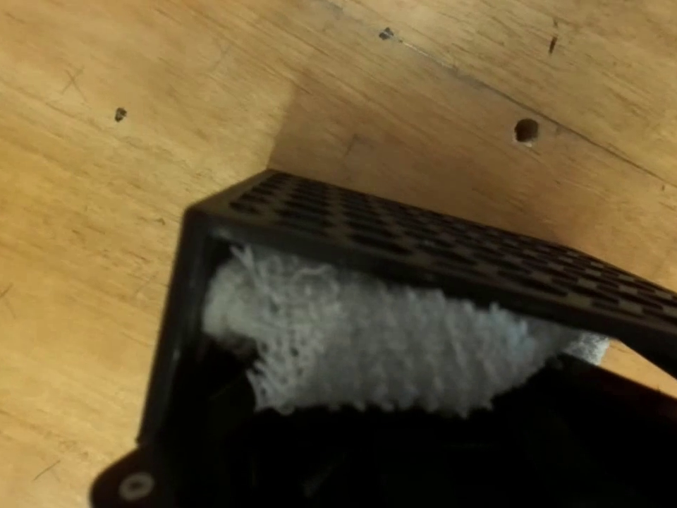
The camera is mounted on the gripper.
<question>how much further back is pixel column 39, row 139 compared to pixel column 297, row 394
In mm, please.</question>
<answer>110</answer>
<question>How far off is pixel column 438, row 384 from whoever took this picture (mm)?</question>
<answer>102</answer>
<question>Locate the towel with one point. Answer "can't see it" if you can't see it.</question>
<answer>column 390, row 339</answer>
